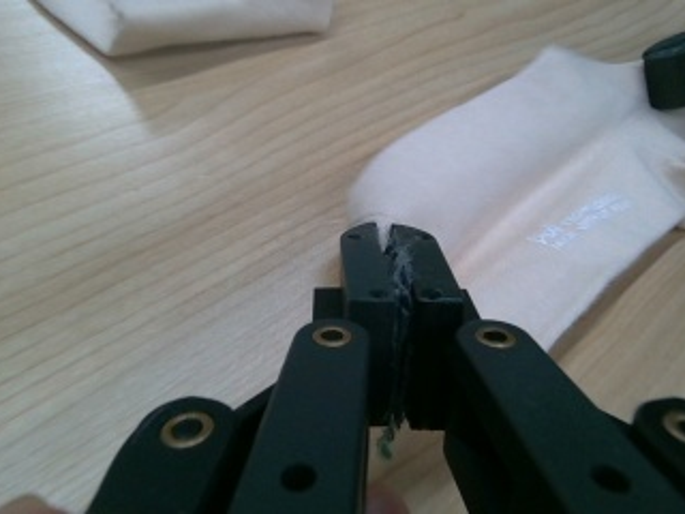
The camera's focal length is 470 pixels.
depth of the point at <388, 273> (centimeters): 9
distance from camera to the point at <253, 131> (centimeters): 16
3D dist the point at <253, 131> to the point at <285, 467> (centimeters): 13
distance from camera to the point at <37, 410> (centimeters): 10
the point at <129, 322> ↔ the point at <69, 452> distance (centimeters): 3
